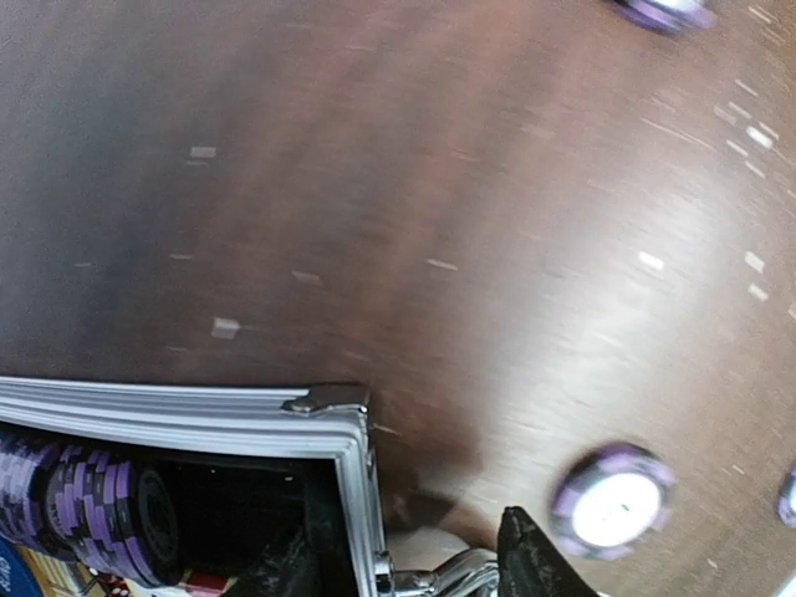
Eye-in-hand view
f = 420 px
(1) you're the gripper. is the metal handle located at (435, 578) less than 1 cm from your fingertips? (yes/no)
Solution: No
